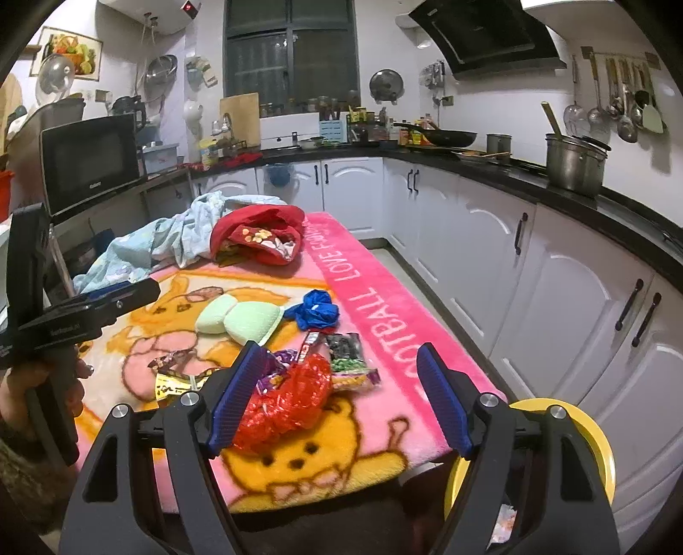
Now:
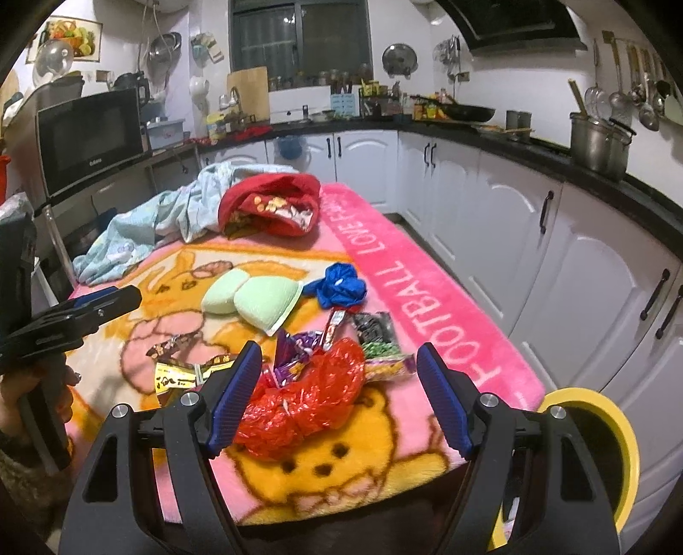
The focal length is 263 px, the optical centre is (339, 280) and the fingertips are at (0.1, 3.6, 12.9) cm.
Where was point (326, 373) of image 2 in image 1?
[297, 381]
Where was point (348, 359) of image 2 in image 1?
[316, 371]
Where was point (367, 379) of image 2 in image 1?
[334, 388]
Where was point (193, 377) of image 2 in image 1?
[188, 386]
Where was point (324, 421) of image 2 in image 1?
[296, 421]
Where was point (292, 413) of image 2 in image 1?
[269, 414]
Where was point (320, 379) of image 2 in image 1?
[293, 387]
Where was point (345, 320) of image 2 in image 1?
[319, 340]
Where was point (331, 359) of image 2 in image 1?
[302, 370]
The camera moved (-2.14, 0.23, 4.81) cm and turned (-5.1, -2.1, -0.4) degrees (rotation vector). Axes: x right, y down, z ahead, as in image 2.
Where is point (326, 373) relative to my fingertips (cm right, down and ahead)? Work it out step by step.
Match in image 1: (297, 381)
Lens distortion: too large to triangulate
Depth ~ 20.1 cm
Right of the camera ~ -1.1 cm
Down from the camera ~ 7.5 cm
From the fingertips = (right, down, depth) - fingertips = (-1.1, 7.5, 20.1) - (0.1, 3.6, 12.9) = (-1.2, 3.9, 7.2) cm
Between the fingers? no
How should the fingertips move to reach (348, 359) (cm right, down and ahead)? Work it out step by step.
Match in image 1: (316, 371)
Lens distortion: too large to triangulate
Depth ~ 20.7 cm
Right of the camera ~ 0.7 cm
Down from the camera ~ 6.5 cm
From the fingertips = (right, down, depth) - fingertips = (0.7, 6.5, 20.7) - (0.1, 3.6, 12.9) = (0.6, 2.9, 7.8) cm
Between the fingers? no
